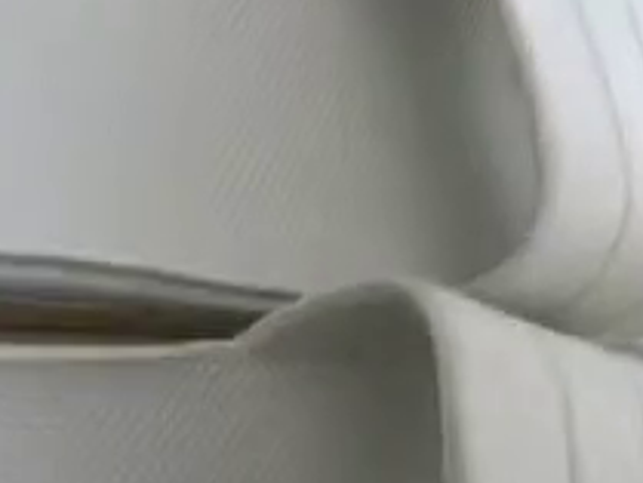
Operator: is the point at (346,103) closer than 0.12 m to the camera
True or false?
Robot: false
Operator: please estimate depth for the point at (19,44)
Robot: 0.153 m
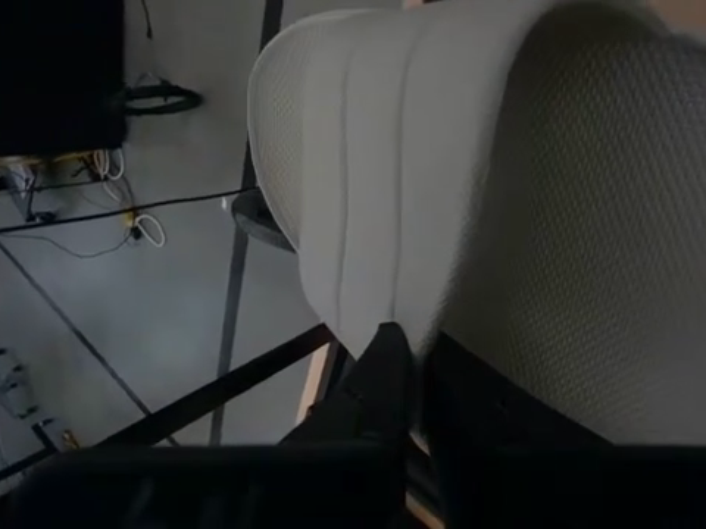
Operator: is the point at (169,332) closer than 5 m to the camera
True or false?
Robot: true
Operator: please estimate depth for the point at (65,304)
Robot: 2.872 m
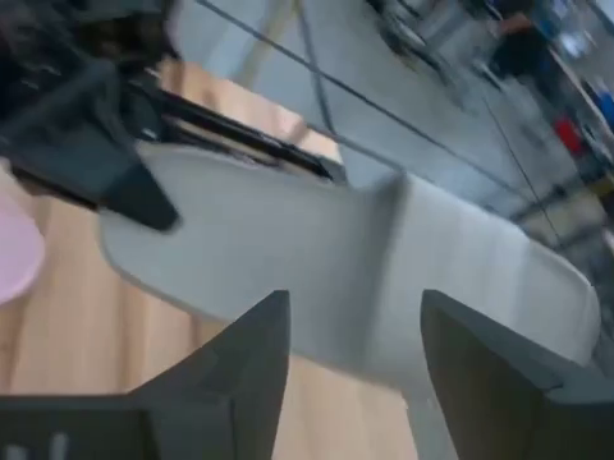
Operator: is the point at (610,290) closer than 3 m to the camera
True or false?
Robot: true
Operator: please estimate depth for the point at (563,136)
Robot: 4.500 m
